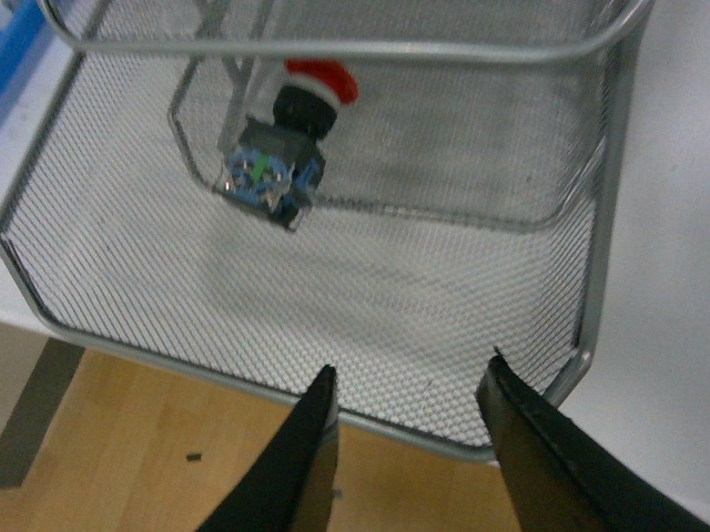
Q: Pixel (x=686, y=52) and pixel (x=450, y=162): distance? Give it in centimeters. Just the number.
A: 17.1
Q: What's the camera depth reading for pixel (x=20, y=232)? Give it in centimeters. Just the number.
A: 20.1
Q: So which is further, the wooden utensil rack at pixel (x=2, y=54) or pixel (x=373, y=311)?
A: not found
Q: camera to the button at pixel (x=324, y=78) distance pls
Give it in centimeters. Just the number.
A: 20.3
